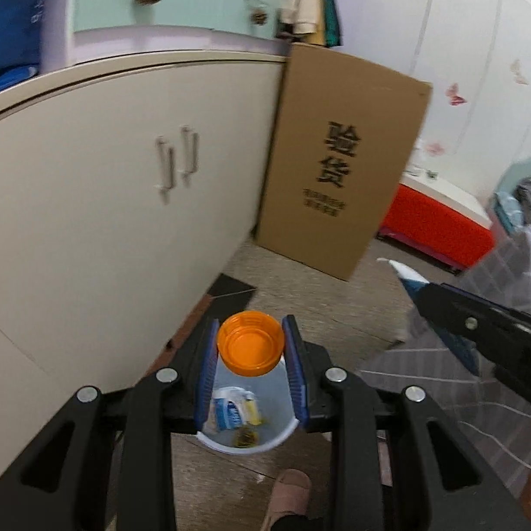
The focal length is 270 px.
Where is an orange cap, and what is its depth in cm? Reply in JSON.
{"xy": [250, 344], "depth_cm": 11.8}
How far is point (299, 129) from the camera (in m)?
0.77
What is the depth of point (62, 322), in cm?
31.1
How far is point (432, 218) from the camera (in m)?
1.07
